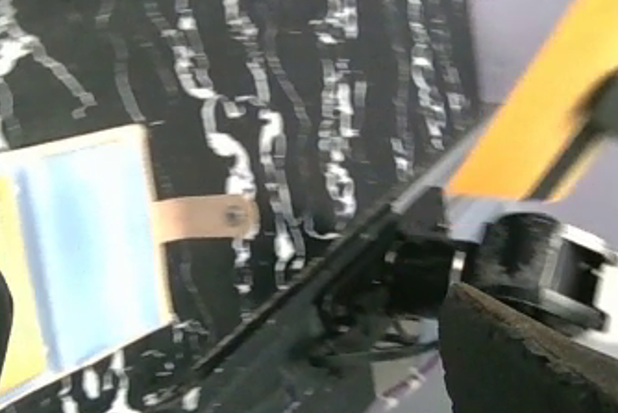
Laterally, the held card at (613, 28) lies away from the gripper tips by 9 cm to the right.
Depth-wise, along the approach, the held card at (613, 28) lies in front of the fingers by 6 cm.
